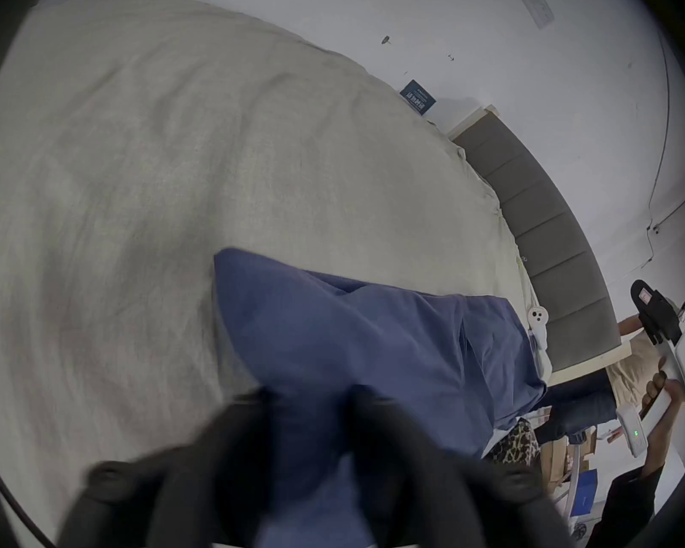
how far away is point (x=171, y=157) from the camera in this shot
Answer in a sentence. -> The camera is 112 millimeters from point (x=171, y=157).
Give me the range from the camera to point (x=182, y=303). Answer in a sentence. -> That's 92 millimeters.
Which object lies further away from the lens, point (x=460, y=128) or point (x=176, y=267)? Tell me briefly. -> Point (x=460, y=128), by depth.
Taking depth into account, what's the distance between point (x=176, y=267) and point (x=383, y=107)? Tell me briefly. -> 558 millimeters or so.
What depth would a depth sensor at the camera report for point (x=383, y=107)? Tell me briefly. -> 467 millimeters or so.
